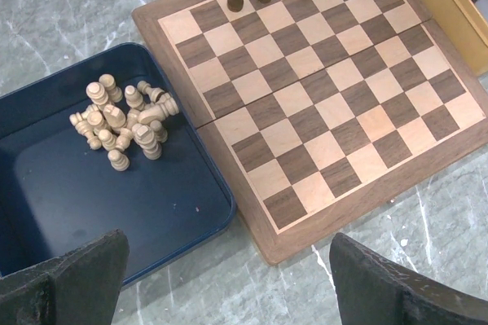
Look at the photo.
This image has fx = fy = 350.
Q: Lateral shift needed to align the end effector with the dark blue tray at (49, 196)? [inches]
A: left 7
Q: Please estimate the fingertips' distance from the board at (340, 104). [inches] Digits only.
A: 10
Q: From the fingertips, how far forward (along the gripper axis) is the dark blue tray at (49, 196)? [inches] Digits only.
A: 5
